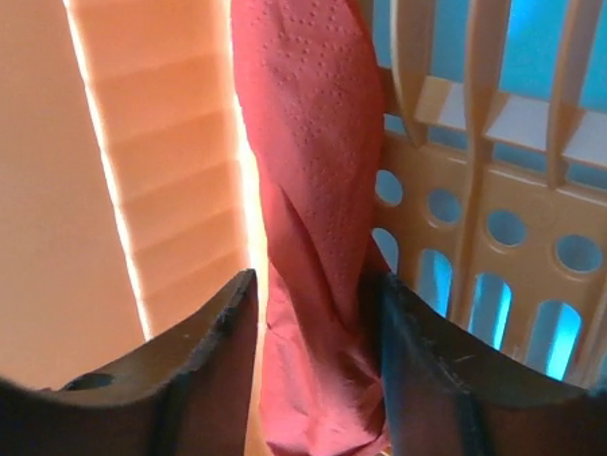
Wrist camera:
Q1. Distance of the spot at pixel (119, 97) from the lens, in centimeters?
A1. about 13.4 centimeters

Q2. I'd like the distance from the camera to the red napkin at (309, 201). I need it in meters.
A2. about 0.120 meters

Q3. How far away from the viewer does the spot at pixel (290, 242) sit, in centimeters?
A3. about 12.6 centimeters

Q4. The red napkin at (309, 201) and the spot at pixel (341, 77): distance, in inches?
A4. about 1.1 inches

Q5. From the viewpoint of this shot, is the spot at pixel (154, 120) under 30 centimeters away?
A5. yes

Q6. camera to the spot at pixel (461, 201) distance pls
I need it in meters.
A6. about 0.124 meters

